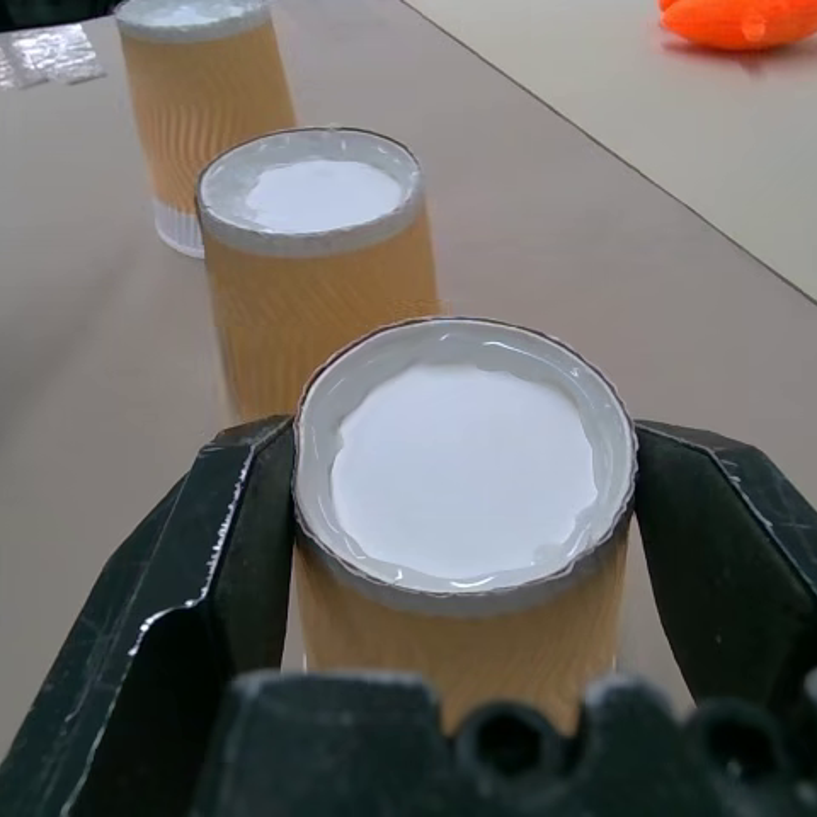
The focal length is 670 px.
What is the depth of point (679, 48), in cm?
47.9
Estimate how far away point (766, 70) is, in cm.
44.7
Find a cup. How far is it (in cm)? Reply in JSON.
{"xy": [205, 63], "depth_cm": 23.5}
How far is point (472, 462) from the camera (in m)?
0.098
